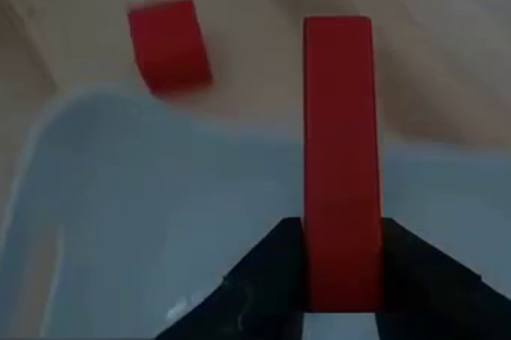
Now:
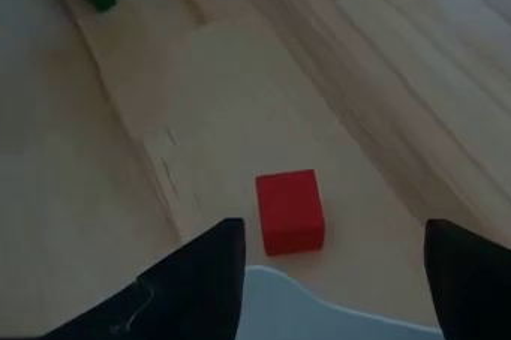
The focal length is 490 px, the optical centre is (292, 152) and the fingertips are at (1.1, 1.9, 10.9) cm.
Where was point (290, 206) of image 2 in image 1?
[165, 34]
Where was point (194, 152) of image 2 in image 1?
out of view
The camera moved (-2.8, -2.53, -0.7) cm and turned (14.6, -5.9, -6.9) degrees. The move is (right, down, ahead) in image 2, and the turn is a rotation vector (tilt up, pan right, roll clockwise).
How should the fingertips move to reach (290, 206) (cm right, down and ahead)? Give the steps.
In image 1: (165, 34)
Lens distortion: small
Without the rotation = (165, 34) rotated by (-14.6, 5.9, 6.9) degrees = (228, 151)
Shift in x = 228 − 290 = -62 px
Pixels from centre = 228 − 292 = -64 px
Depth = (focal length × move right − pixels from centre × move ahead) ÷ shift = (490 × (-2.8) − (-64) × (-0.7)) ÷ (-62) = (-1372 − 44.8) ÷ (-62) = -1416.8 ÷ (-62) = 22.9 cm
Right of the camera = (x − centre x) × depth ÷ focal length = (290 − 292) × 22.9 ÷ 490 = -0.1 cm
Down from the camera = (y − centre y) × depth ÷ focal length = (206 − 152) × 22.9 ÷ 490 = 2.5 cm
Offset = (right, down, depth) − fingertips = (-0.1, 2.5, 22.9) − (1.1, 1.9, 10.9) = (-1.2, 0.6, 12.0) cm
Would the fingertips close on that exact spot? no
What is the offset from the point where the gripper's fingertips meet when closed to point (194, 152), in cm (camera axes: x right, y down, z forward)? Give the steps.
In image 1: out of view, so can't triangulate
Estimated depth ≈ 27.7 cm
Right of the camera = (x − centre x) × depth ÷ focal length = (194 − 292) × 27.7 ÷ 490 = -5.5 cm
Down from the camera = (y − centre y) × depth ÷ focal length = (152 − 152) × 27.7 ÷ 490 = 0.0 cm
Offset = (right, down, depth) − fingertips = (-5.5, 0.0, 27.7) − (1.1, 1.9, 10.9) = (-6.6, -1.9, 16.8) cm
Would the fingertips close on that exact spot? no
